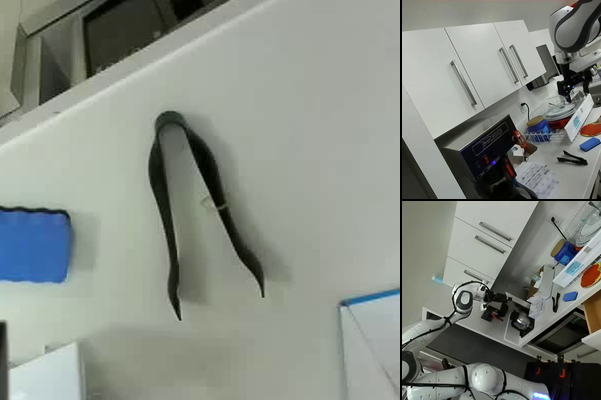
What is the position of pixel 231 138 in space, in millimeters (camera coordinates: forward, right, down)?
(533, 20, -42)

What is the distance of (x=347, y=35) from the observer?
51.4 centimetres

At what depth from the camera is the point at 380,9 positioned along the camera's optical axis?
510 millimetres

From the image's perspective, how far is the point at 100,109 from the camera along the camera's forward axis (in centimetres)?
50.2

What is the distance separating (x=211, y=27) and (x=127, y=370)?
11.35 inches

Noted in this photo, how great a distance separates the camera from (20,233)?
50.8 cm

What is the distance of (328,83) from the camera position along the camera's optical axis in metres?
0.53

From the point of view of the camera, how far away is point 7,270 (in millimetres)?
515

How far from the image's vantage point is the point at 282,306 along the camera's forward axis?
61.4cm

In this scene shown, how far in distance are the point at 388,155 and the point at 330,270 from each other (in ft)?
0.33

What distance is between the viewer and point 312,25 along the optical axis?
506 millimetres

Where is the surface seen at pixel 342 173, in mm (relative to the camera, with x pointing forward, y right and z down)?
(564, 99, -17)

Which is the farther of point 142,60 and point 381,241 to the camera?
point 381,241

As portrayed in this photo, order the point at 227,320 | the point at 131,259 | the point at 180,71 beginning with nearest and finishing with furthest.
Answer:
the point at 180,71 → the point at 131,259 → the point at 227,320

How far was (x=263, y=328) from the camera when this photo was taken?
0.62 m

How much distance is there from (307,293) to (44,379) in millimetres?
221

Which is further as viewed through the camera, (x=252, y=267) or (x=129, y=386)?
(x=129, y=386)

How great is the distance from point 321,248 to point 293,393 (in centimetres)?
14.9

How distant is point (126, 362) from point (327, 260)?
0.18m

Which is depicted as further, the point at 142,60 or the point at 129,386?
the point at 129,386

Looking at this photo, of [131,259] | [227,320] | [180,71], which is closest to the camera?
[180,71]

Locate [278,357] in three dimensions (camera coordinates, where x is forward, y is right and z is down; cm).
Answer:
(64.0, 6.5, 13.3)

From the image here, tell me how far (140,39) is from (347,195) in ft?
0.97
